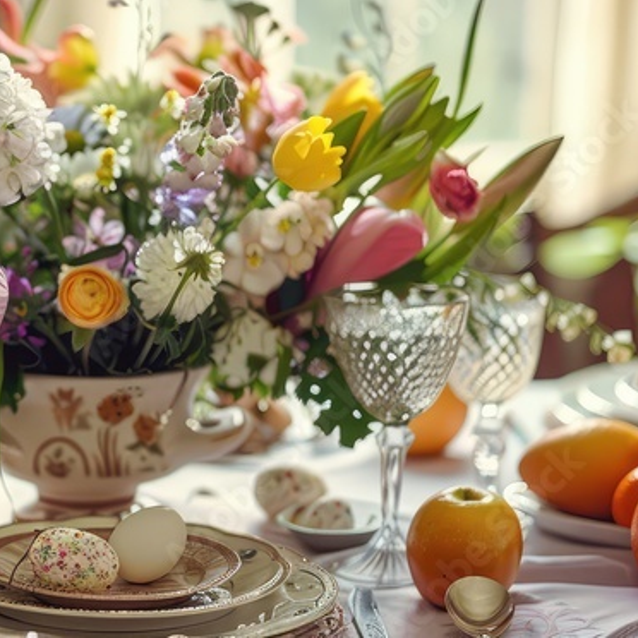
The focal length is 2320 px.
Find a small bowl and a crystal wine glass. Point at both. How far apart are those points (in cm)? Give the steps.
Small bowl: at (335, 535), depth: about 140.6 cm
Crystal wine glass: at (391, 390), depth: about 134.9 cm
Offset across the image: about 9.4 cm
Depth offset = 140.6 - 134.9 = 5.7 cm
Total distance = sqrt(offset across the image^2 + depth offset^2) = sqrt(9.4^2 + 5.7^2) = 11.0 cm
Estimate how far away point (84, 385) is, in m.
1.395
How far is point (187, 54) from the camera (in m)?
1.559
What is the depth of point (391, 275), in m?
1.439
